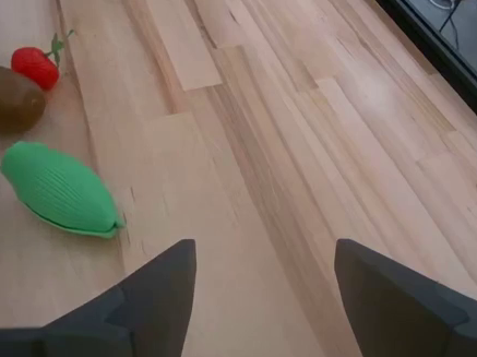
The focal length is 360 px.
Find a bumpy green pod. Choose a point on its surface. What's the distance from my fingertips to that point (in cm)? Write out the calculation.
Where the fingertips would meet: at (270, 250), depth ≈ 10.9 cm
Bumpy green pod: at (61, 191), depth ≈ 23.7 cm
Ahead = object depth − fingertip depth = 23.7 − 10.9 = 12.8 cm
Right of the fingertips ≈ -12.8 cm
Down from the fingertips ≈ -1.8 cm
Total distance = √(ahead² + right² + down²) = √(12.8² + (-12.8)² + (-1.8)²) = 18.2 cm
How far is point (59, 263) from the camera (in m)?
0.25
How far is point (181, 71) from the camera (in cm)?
35.9
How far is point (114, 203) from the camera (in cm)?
25.1
